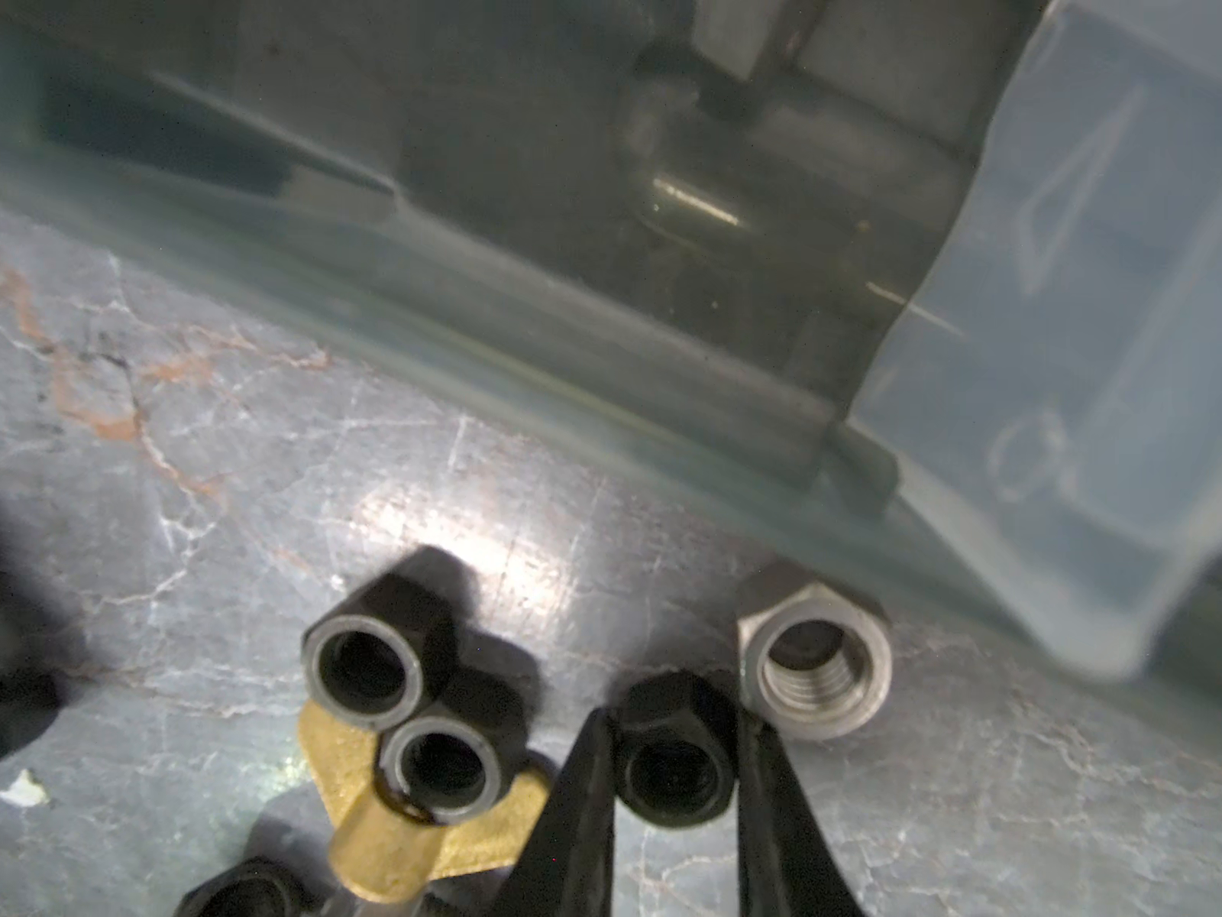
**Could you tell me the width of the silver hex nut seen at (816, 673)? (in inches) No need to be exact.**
1 in

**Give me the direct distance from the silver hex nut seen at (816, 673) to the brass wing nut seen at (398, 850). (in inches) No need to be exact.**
3 in

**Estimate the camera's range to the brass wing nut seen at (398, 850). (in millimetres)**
88 mm

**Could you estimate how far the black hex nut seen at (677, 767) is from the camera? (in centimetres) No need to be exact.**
9 cm

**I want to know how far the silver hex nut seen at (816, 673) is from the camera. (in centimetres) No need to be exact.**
9 cm

